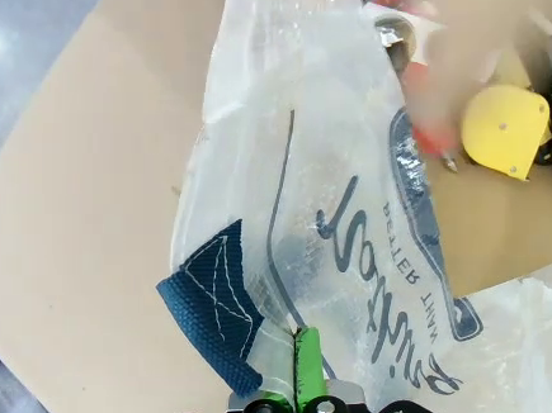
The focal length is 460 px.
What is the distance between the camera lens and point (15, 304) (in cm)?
43.9

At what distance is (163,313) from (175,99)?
0.190 m

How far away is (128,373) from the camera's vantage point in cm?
42.5

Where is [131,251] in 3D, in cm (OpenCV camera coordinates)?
(-13.0, 3.9, 39.8)

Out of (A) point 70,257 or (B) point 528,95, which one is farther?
(A) point 70,257

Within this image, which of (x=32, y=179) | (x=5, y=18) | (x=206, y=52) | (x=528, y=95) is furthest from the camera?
(x=5, y=18)

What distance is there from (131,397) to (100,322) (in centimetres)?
8.6

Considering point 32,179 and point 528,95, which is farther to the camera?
point 32,179

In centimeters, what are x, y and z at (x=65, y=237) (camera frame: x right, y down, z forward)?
(-20.2, 2.7, 41.0)

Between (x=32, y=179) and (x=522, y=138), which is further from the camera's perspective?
(x=32, y=179)

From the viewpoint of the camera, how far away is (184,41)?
35.6 cm

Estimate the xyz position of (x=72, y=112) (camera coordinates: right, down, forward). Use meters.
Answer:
(-0.184, -0.088, 0.386)

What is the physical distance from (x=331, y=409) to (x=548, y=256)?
23.5 centimetres

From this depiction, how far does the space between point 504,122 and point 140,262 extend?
31.6cm

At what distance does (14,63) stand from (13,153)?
123.0 centimetres

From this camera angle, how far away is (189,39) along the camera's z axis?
0.355 m

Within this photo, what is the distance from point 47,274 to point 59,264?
0.068 feet

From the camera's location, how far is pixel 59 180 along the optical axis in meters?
0.400

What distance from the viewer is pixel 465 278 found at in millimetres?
266

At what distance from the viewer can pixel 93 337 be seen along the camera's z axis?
42.5 cm

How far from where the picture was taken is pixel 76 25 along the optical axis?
130.2cm

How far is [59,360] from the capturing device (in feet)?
1.446

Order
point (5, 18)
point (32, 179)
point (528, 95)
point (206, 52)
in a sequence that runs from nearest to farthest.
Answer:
1. point (528, 95)
2. point (206, 52)
3. point (32, 179)
4. point (5, 18)
